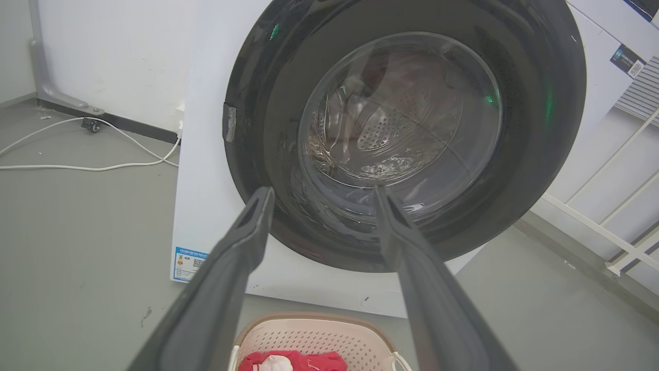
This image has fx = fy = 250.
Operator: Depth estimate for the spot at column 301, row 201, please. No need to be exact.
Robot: around 42 centimetres
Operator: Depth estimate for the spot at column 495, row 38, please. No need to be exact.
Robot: around 30 centimetres
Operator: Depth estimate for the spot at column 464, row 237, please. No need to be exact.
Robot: around 45 centimetres
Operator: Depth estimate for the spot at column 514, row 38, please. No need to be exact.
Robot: around 29 centimetres
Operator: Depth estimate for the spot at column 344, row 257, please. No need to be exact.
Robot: around 47 centimetres
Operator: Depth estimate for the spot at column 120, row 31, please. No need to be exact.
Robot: around 79 centimetres
